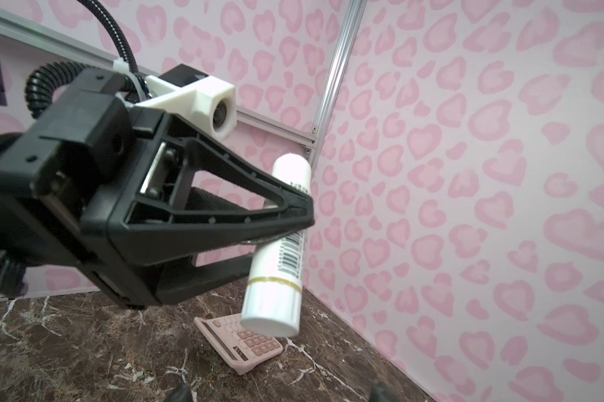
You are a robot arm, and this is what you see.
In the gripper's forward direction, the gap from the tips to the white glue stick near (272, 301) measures 0.8 in.
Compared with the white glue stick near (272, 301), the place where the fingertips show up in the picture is lower.
